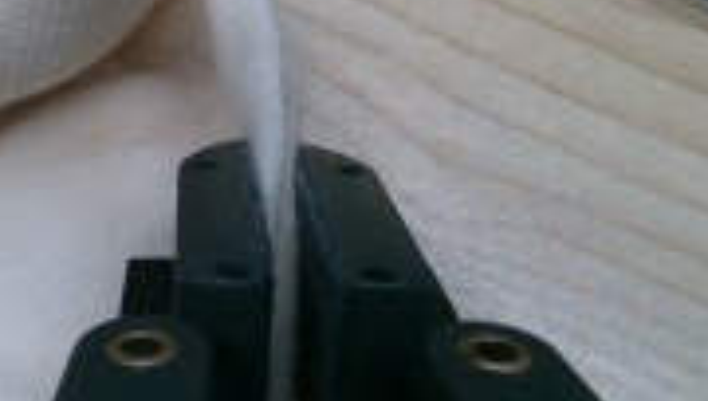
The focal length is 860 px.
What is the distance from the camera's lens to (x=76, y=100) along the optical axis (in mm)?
108

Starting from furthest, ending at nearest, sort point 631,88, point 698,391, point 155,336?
point 631,88 → point 698,391 → point 155,336

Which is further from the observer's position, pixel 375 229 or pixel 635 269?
pixel 635 269

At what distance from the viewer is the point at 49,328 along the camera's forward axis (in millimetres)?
94

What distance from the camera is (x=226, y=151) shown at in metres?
0.096

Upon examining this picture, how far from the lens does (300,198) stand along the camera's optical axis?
0.301ft

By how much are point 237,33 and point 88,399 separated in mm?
51

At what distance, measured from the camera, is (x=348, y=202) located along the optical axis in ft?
0.289

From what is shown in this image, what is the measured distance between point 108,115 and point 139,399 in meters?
0.055

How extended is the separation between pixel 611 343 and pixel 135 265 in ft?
0.200

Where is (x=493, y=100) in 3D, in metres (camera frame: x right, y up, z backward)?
(0.019, 0.015, -0.130)

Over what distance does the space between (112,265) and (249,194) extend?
0.022m

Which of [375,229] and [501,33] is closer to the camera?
[375,229]

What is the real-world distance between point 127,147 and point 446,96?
49 mm

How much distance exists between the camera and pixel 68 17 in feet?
0.279

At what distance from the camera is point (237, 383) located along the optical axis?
74 mm

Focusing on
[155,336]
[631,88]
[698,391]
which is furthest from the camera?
[631,88]

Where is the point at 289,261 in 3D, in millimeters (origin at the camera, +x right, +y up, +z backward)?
(-7, -6, -89)

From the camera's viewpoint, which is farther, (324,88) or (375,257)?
(324,88)

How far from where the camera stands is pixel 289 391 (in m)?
0.088

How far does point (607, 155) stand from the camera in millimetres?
127

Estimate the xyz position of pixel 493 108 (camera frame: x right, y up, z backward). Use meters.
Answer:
(0.019, 0.013, -0.129)
